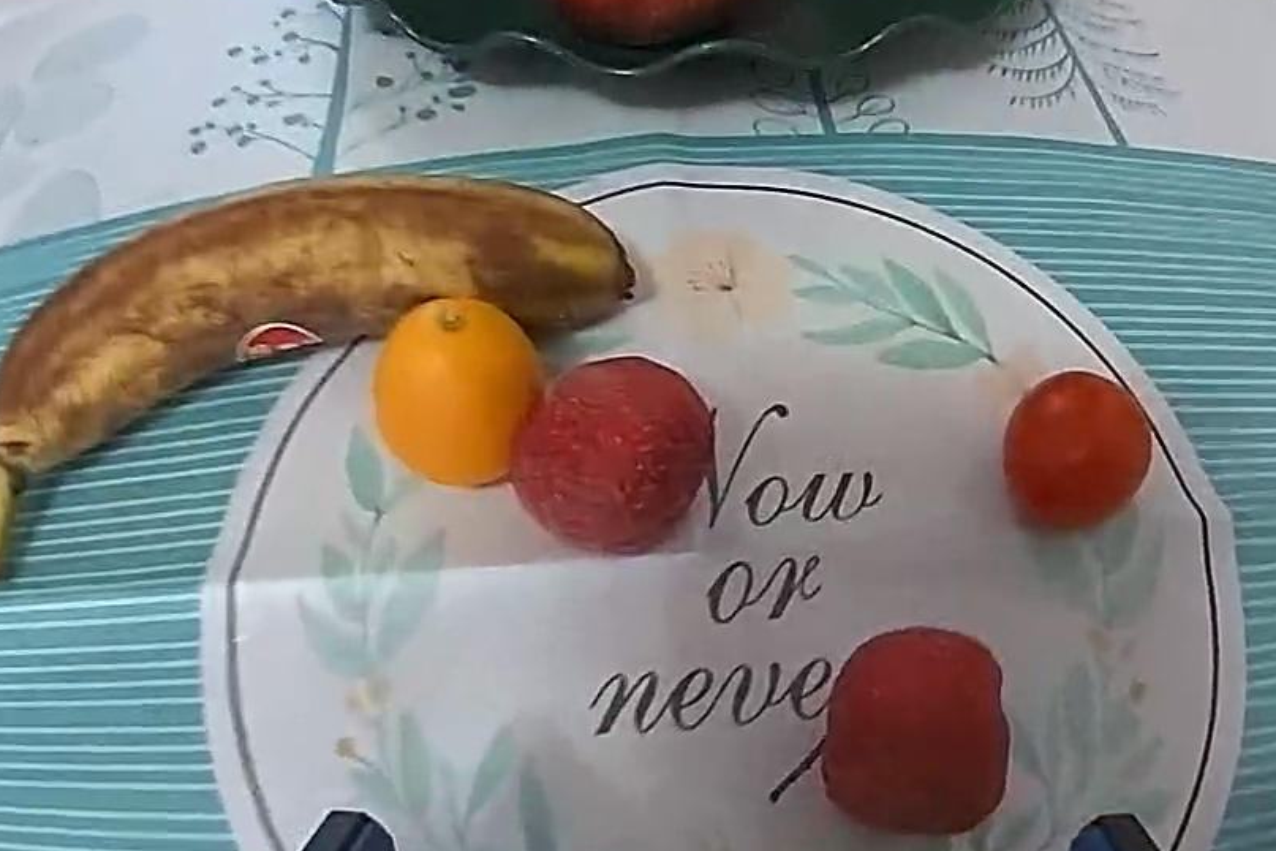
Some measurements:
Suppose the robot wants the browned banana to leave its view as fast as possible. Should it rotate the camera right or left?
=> Right
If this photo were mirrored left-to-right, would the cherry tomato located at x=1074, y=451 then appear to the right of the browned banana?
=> No
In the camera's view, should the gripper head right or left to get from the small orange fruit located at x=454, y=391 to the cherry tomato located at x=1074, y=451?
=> Right
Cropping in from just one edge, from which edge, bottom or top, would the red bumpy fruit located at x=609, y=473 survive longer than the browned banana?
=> Top
